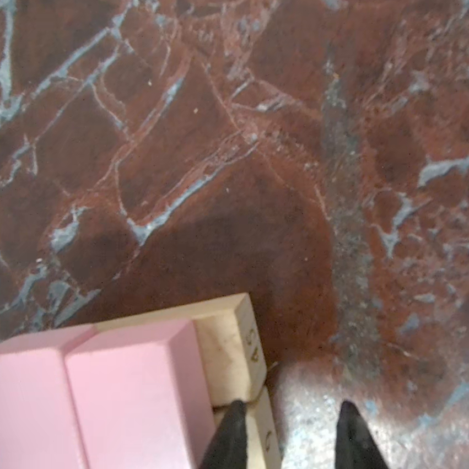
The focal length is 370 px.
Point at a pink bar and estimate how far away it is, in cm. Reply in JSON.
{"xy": [137, 377], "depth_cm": 9.2}
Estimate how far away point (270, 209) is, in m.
0.11
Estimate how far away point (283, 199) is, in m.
0.11
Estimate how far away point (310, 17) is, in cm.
10.6
